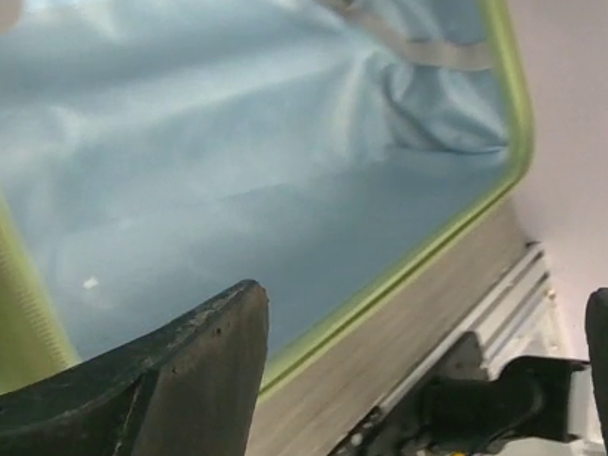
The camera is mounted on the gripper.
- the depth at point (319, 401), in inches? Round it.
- about 19 in
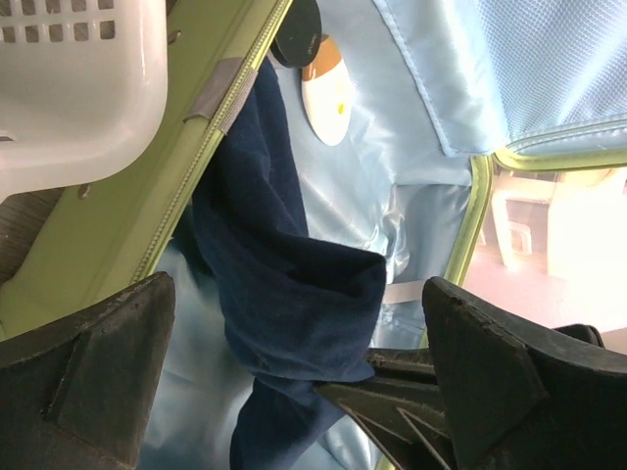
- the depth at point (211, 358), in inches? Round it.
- about 14 in
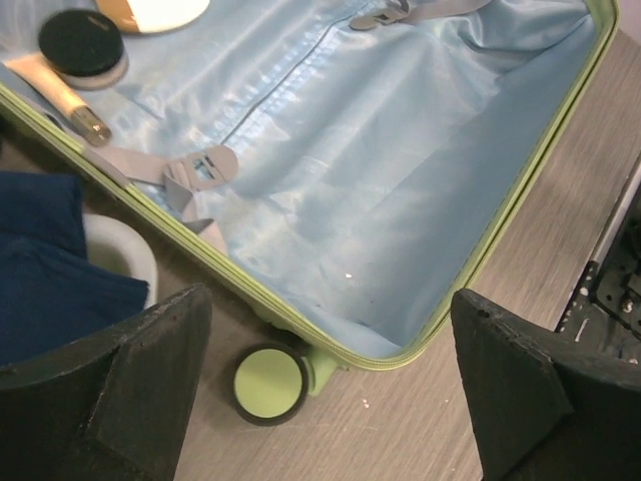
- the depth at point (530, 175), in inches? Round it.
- about 12 in
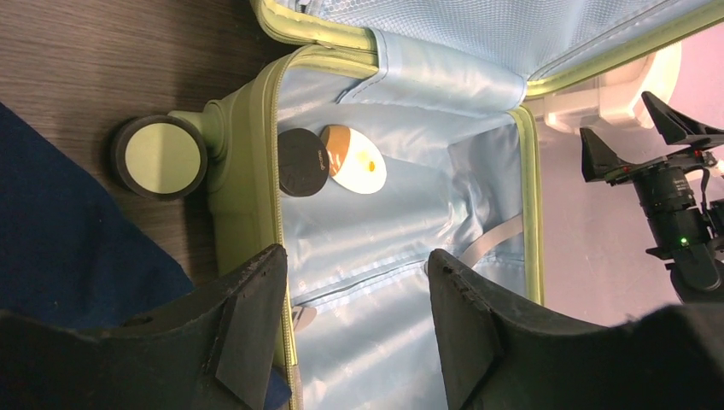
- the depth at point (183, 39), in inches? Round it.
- about 12 in
